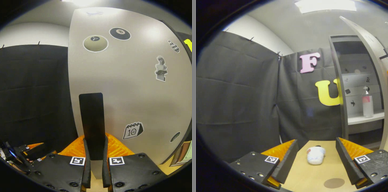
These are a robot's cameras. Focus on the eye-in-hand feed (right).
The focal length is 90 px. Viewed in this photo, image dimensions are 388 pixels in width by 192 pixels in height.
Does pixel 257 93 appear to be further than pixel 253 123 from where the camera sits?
Yes

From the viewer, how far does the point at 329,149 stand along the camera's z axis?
595 mm

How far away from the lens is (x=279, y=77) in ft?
4.331

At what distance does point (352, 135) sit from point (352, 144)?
2.060ft

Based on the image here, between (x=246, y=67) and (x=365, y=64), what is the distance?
1.329 m

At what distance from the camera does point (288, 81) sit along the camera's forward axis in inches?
48.41

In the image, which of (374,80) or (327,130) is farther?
(327,130)

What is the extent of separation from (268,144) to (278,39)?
3.112m

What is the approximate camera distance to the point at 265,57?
3.919 feet

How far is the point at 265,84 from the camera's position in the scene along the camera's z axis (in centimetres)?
112.8

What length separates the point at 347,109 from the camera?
612mm

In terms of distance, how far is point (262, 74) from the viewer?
1.100m

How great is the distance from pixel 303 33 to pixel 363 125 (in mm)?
3066

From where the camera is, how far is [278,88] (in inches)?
49.59

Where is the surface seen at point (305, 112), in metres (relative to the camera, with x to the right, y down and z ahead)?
(0.154, 0.226, 1.005)

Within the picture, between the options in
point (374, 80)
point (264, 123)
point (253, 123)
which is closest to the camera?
point (374, 80)

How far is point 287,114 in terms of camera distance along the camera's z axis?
110.8cm

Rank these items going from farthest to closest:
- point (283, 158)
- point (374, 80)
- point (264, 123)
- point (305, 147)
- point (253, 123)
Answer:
1. point (264, 123)
2. point (253, 123)
3. point (305, 147)
4. point (374, 80)
5. point (283, 158)

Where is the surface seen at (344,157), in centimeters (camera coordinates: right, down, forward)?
(5.8, 9.3, 6.6)

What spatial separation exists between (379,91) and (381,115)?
0.387m

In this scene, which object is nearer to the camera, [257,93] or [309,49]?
[257,93]

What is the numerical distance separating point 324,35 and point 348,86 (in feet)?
8.609

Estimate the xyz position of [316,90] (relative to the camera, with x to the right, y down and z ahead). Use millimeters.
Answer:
(290, -80, 999)
